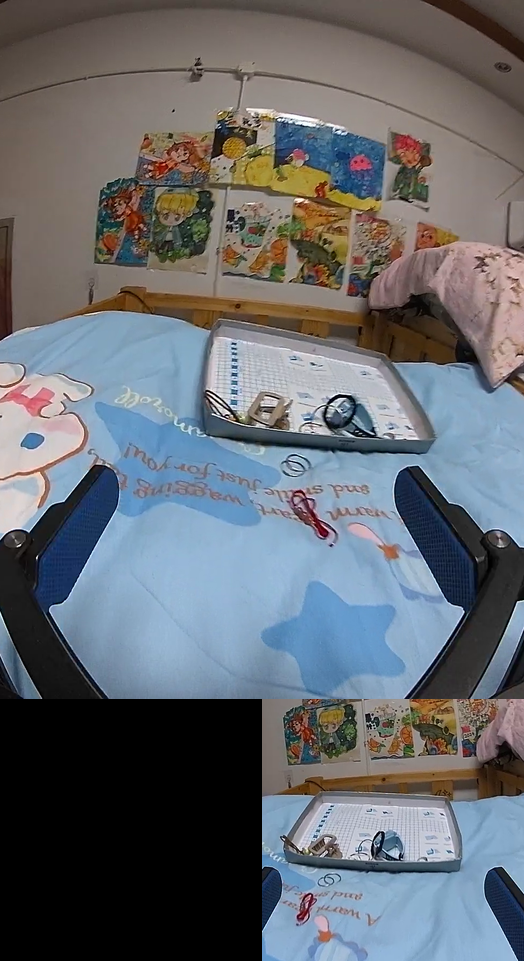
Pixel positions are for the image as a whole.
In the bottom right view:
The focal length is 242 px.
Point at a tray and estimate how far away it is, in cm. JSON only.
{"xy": [374, 865], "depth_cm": 42.9}
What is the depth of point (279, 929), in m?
0.257
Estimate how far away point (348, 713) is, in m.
1.387
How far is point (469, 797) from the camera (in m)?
1.360
